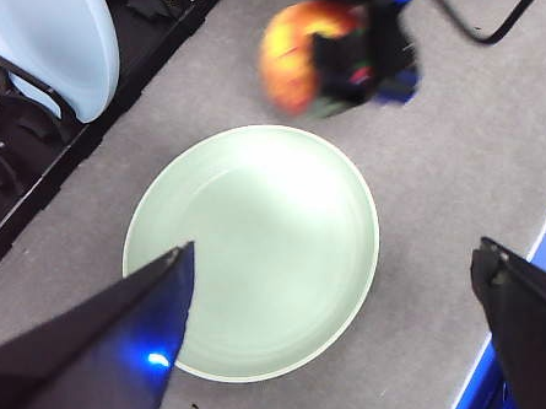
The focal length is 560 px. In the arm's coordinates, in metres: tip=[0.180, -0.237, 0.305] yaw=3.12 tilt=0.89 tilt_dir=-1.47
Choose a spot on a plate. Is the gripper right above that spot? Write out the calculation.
Plate: at (275, 209)
Going straight down, the gripper lands at: (404, 397)
Offset right in the picture ≈ -0.095 m
Offset up in the picture ≈ 0.142 m
Picture right, in the arm's axes = (cos(yaw), sin(yaw)) = (cos(3.12), sin(3.12)) = (-1.000, 0.022)
Picture up, in the arm's axes = (-sin(yaw), cos(yaw)) = (-0.022, -1.000)
Move = offset right × picture right + offset up × picture up = -0.095 × (-1.000, 0.022) + 0.142 × (-0.022, -1.000) = (0.092, -0.144) m
New position = tip + move = (0.180, -0.237) + (0.092, -0.144) = (0.272, -0.381) m
Distance to move = √(0.092² + (-0.144)²) = 0.171 m
Lined up (within 0.02 m)? 0.171 ≥ 0.02, so no
